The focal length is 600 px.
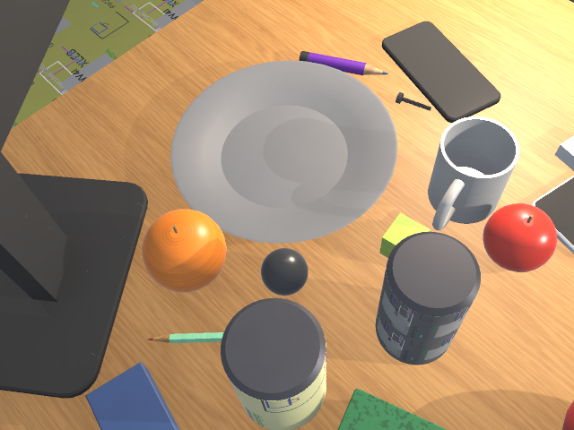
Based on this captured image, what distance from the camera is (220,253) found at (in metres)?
0.531

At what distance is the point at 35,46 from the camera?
528 millimetres

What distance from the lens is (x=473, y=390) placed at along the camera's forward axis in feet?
1.653

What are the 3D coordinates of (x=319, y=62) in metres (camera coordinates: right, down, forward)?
(0.037, -0.174, 0.688)

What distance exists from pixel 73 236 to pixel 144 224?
0.070 m

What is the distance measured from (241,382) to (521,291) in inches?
11.08

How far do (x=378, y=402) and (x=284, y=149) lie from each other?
28.4 centimetres

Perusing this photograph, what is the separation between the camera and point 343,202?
1.935 feet

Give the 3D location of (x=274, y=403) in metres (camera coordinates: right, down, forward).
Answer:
(-0.008, 0.128, 0.411)

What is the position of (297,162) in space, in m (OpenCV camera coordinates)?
(0.011, -0.054, 0.627)

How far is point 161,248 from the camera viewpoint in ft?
1.685

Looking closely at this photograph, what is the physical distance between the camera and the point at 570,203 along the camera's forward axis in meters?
0.579

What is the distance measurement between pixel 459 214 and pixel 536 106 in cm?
17.6

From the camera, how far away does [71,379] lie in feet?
1.698

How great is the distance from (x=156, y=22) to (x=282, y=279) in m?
1.527

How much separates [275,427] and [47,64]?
5.264 feet

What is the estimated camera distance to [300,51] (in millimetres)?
713

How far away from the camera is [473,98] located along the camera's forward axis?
2.136ft
